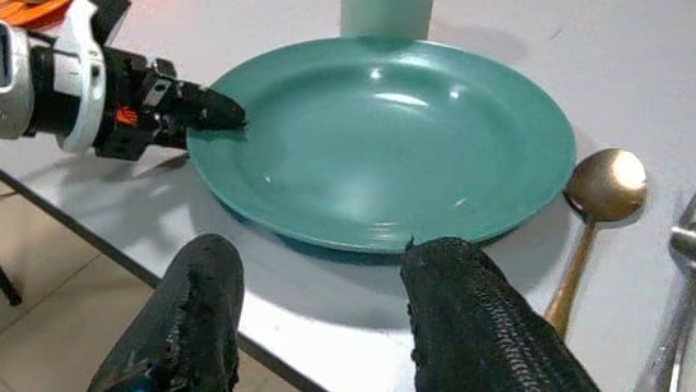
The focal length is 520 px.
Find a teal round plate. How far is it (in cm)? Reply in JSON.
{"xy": [377, 142], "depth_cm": 35.1}
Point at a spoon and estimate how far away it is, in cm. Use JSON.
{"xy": [607, 187], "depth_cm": 29.7}
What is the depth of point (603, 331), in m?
0.241
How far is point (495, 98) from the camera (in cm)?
35.1
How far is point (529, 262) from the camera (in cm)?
27.1
